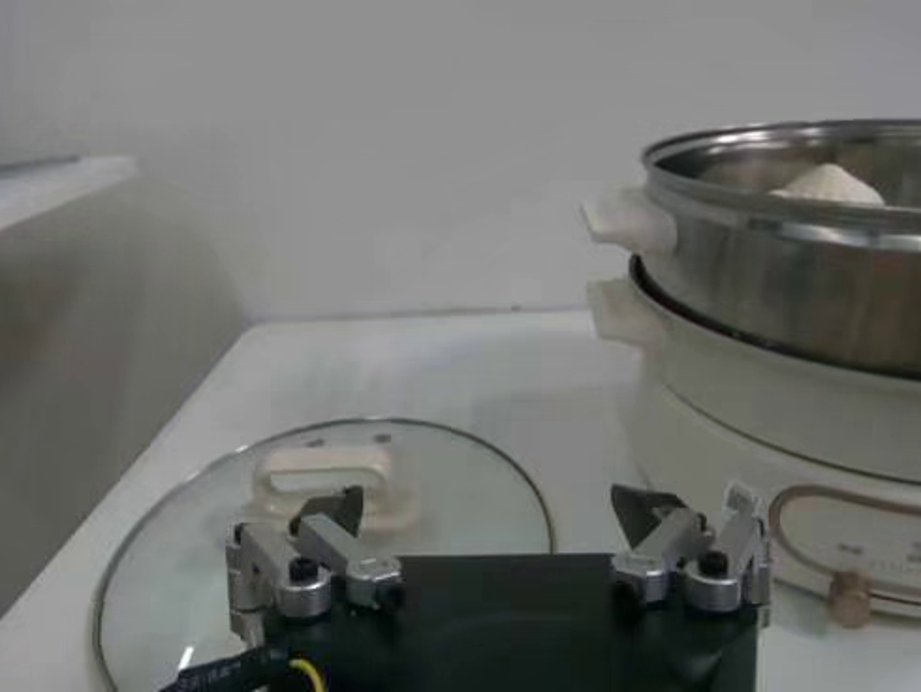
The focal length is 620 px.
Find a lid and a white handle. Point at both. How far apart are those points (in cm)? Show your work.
Lid: at (453, 503), depth ≈ 43.4 cm
White handle: at (628, 224), depth ≈ 34.3 cm
Gap across the image ≈ 20.2 cm
Depth gap = 43.4 - 34.3 = 9.1 cm
Total distance = √(gap across the image² + depth gap²) = √(20.2² + 9.1²) = 22.2 cm
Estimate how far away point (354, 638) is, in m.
0.15
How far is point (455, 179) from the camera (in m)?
0.67
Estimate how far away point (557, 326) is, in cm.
68.9
